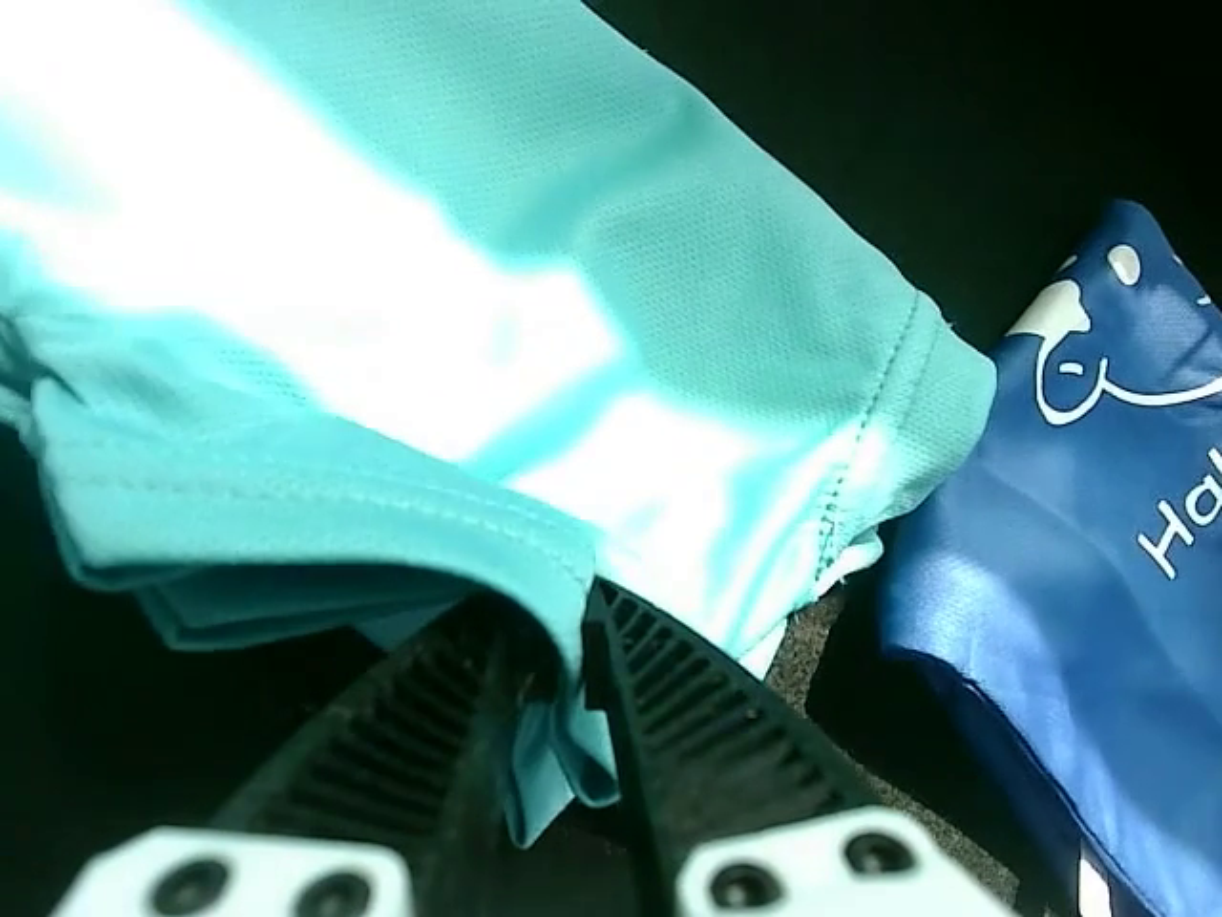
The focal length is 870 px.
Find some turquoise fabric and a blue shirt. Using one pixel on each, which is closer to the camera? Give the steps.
Turquoise fabric: pixel (382, 289), depth ~ 16.6 cm
Blue shirt: pixel (1089, 554), depth ~ 21.3 cm
Depths: 16.6 < 21.3
Closer to the camera: turquoise fabric
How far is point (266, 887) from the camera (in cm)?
7.1
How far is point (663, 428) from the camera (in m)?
0.179
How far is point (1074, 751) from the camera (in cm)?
20.1
